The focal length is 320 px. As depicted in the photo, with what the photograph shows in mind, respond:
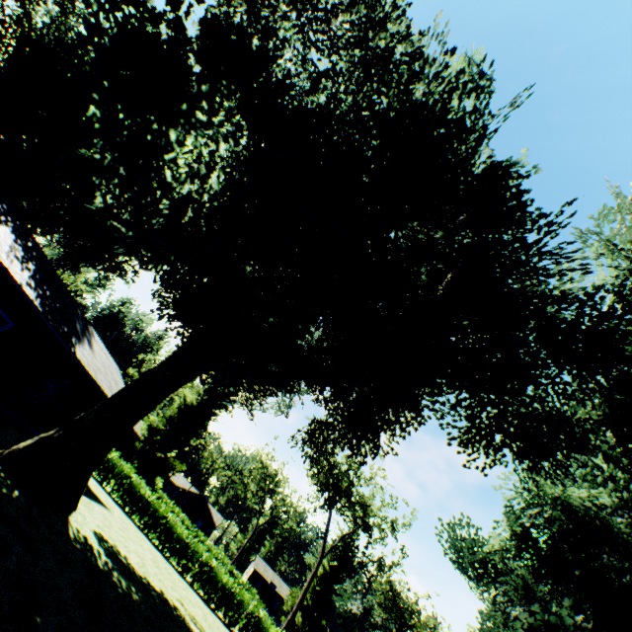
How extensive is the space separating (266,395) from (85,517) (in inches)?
555

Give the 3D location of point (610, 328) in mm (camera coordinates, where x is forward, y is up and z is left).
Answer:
(12828, -501, -11966)

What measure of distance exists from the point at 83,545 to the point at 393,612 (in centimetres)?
7296

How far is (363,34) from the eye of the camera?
1476cm

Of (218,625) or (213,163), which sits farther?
(218,625)

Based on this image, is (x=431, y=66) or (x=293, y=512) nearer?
(x=431, y=66)

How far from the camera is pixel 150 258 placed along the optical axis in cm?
1903

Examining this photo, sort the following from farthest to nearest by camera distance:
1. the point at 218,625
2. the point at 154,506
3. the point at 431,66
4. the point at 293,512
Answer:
the point at 293,512
the point at 154,506
the point at 218,625
the point at 431,66

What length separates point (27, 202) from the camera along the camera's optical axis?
27109mm

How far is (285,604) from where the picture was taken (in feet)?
140

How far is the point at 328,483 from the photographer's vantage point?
4025 cm

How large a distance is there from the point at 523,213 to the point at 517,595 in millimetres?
22673

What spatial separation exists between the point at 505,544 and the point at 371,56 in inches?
1227

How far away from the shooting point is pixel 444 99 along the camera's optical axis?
1399 centimetres

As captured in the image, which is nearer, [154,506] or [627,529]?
[627,529]

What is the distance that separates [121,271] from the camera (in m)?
28.5

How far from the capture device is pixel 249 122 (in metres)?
10.4

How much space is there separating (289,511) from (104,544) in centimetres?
6157

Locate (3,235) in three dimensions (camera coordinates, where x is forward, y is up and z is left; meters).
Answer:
(11.91, 3.03, 11.78)

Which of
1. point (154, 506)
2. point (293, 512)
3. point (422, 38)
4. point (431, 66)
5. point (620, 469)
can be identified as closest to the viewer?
point (431, 66)

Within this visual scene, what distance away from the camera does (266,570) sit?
230 ft

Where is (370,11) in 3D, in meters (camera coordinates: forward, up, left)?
(14.99, 14.45, -2.60)

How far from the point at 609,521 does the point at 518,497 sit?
430 centimetres
